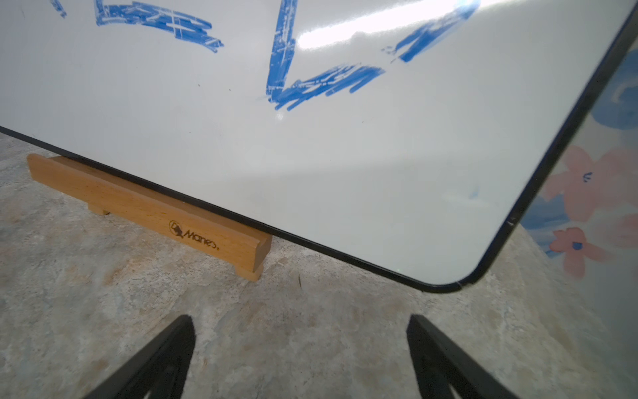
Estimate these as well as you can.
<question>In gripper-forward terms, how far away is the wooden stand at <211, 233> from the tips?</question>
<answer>5.0 cm</answer>
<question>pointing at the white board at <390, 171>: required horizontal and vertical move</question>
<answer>right 4.4 cm, up 4.8 cm</answer>
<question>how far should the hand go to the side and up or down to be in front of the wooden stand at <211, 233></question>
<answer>left 5.8 cm, up 1.0 cm</answer>
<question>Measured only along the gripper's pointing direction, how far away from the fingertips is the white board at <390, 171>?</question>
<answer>4.8 cm</answer>
